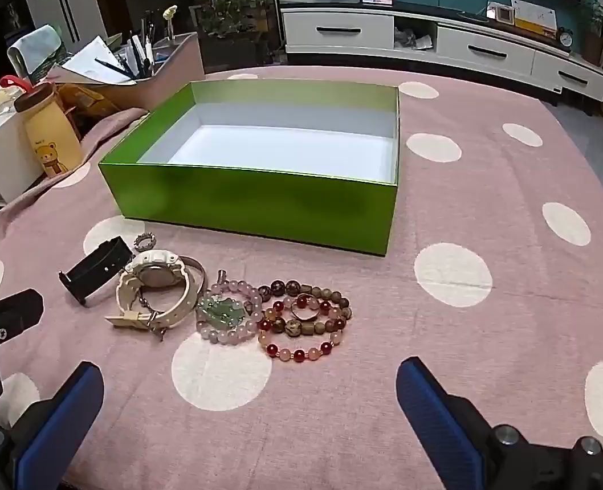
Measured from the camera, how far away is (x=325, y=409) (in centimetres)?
20.9

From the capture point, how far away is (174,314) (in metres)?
0.243

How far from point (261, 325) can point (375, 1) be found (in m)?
1.959

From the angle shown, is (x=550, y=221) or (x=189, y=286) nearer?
(x=189, y=286)

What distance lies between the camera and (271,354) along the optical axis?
0.771 ft

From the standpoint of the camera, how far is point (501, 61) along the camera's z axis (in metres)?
1.534

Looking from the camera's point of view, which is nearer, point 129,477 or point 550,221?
point 129,477

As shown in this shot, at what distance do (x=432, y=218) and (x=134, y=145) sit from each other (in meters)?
0.322

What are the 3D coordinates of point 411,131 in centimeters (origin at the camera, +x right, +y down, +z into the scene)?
(15.3, -15.4, 44.7)

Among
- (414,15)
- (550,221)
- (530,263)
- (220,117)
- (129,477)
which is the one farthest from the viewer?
(414,15)

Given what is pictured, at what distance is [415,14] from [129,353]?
1.959 m

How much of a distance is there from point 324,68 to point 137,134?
42.7 cm

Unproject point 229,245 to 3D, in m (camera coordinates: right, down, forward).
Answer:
(-0.065, 0.000, 0.313)

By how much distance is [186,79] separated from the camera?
58.8cm

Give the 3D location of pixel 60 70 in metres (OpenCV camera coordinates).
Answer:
(-0.360, -0.282, 0.400)

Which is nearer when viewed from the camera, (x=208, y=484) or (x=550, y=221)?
(x=208, y=484)

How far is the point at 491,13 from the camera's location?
1.545 meters

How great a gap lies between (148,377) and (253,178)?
0.561 ft

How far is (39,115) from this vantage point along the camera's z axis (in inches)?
14.25

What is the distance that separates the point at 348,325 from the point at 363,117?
0.274 m

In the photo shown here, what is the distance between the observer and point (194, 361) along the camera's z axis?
0.235 metres

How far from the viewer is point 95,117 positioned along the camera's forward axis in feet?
1.701

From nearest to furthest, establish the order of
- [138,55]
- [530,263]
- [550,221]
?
[530,263] → [550,221] → [138,55]
